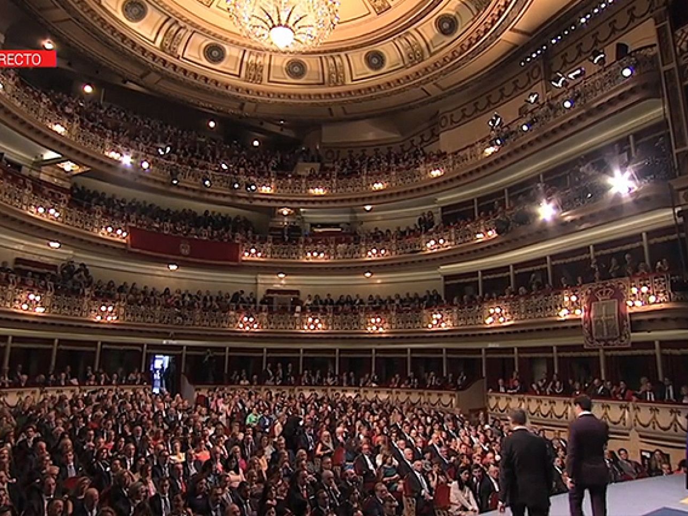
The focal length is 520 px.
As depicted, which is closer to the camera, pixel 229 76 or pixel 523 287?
pixel 523 287

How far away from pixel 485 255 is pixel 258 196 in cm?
912

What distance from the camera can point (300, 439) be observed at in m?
10.0

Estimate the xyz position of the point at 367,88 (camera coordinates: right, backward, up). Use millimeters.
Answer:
(917, -20723, 6705)

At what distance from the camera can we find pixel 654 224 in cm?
1313

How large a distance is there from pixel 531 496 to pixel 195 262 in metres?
16.4

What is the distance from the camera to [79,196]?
17909 millimetres

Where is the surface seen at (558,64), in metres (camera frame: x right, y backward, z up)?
(6.79, -16.74, 6.15)

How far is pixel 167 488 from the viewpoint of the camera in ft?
21.9

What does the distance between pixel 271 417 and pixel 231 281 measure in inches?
455

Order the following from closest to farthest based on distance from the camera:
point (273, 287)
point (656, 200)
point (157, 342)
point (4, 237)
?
1. point (656, 200)
2. point (4, 237)
3. point (157, 342)
4. point (273, 287)

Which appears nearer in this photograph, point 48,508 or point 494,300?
point 48,508

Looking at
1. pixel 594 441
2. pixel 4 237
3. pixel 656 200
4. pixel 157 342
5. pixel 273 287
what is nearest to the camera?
pixel 594 441

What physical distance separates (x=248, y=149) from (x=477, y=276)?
1171 cm

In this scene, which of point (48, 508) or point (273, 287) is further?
point (273, 287)

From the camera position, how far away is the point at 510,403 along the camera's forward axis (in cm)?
1531

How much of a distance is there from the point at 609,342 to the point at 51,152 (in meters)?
16.7

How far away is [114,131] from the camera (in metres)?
18.6

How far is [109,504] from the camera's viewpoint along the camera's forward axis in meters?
6.03

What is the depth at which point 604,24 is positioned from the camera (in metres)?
15.3

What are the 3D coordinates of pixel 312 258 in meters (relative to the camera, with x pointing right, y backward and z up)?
(-1.25, -20.42, -0.01)

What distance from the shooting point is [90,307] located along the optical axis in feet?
51.1

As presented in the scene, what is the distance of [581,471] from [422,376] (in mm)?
14533
